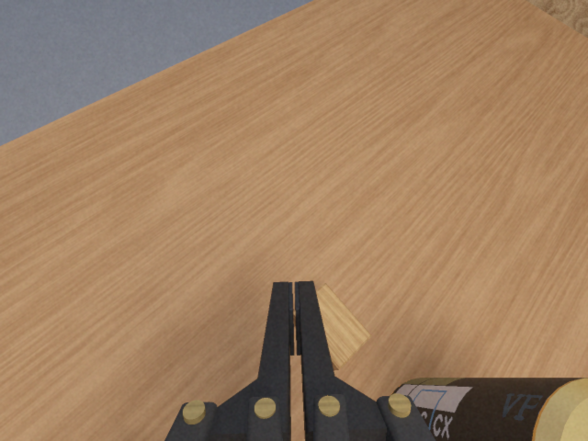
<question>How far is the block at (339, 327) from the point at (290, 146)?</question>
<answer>Approx. 15.9cm</answer>
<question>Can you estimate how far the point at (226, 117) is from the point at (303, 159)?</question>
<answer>Approx. 8.0cm</answer>
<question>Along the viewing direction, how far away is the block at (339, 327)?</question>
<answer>Approx. 19.5cm</answer>
